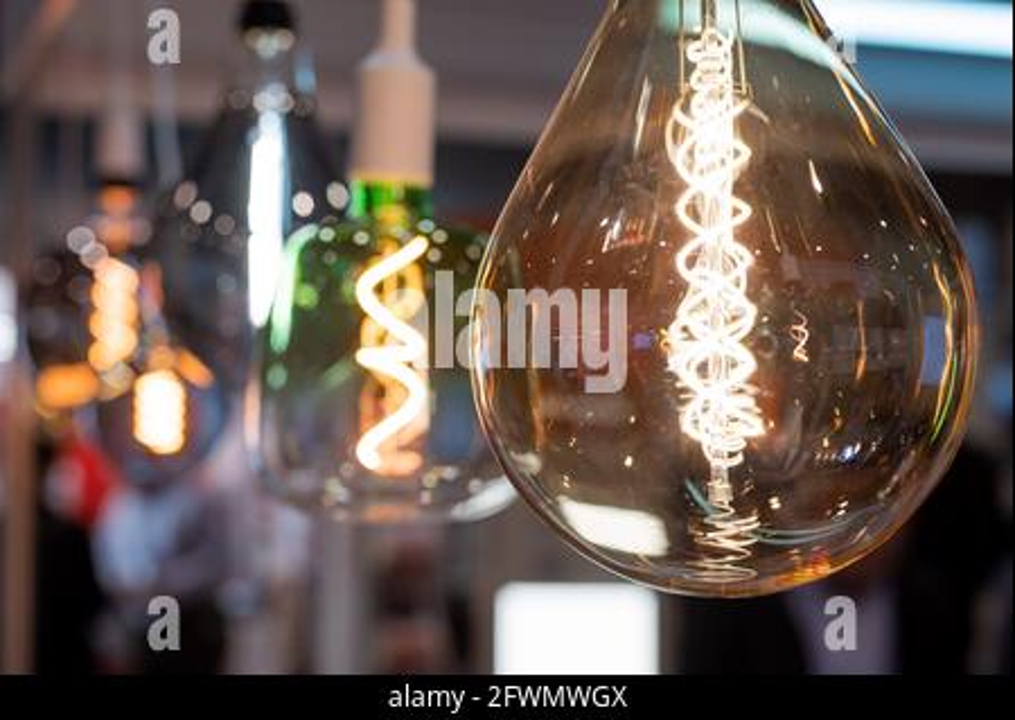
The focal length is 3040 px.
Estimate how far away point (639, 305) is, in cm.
102.1
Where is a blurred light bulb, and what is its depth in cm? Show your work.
Pixel: (159, 400)
Endpoints: (149, 265), (163, 481)
Size in pixels = √((163 − 149)² + (481 − 265)²) = 216 px
Actual size ≈ 15.2 cm
Depth = focal length × actual size / size in pixels = 3040 × 15.2 / 216 = 213.9 cm
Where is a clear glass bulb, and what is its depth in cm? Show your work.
Pixel: (375, 369)
Endpoints: (366, 183), (380, 522)
Size in pixels = √((380 − 366)² + (522 − 183)²) = 339 px
Actual size ≈ 15.5 cm
Depth = focal length × actual size / size in pixels = 3040 × 15.5 / 339 = 139.0 cm
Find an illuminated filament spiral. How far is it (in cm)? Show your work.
Pixel: (713, 299)
Endpoints: (709, 23), (722, 578)
Size in pixels = √((722 − 709)² + (578 − 23)²) = 555 px
Actual size ≈ 18.7 cm
Depth = focal length × actual size / size in pixels = 3040 × 18.7 / 555 = 102.4 cm
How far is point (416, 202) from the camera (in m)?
1.419
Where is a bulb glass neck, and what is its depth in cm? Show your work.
Pixel: (391, 202)
Endpoints: (350, 199), (431, 206)
Size in pixels = √((431 − 350)² + (206 − 199)²) = 81 px
Actual size ≈ 3.8 cm
Depth = focal length × actual size / size in pixels = 3040 × 3.8 / 81 = 142.6 cm
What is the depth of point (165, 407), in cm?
211.5
